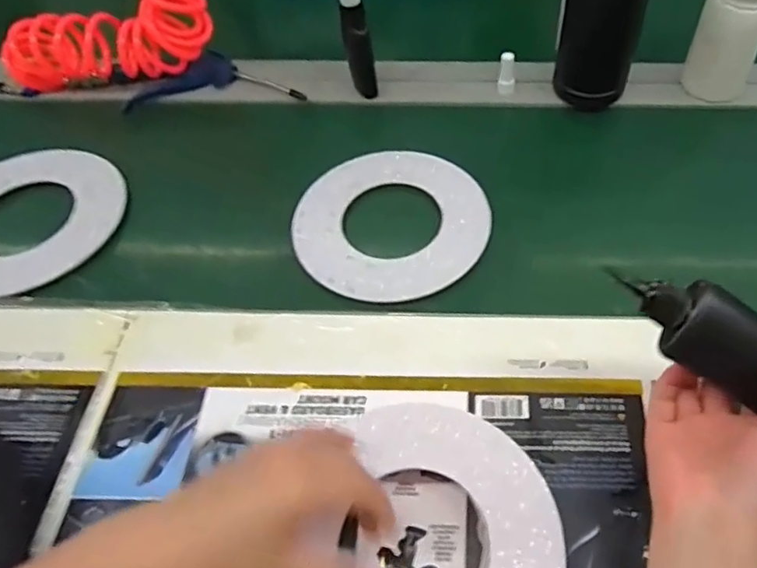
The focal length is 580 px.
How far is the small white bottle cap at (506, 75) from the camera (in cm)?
69.7
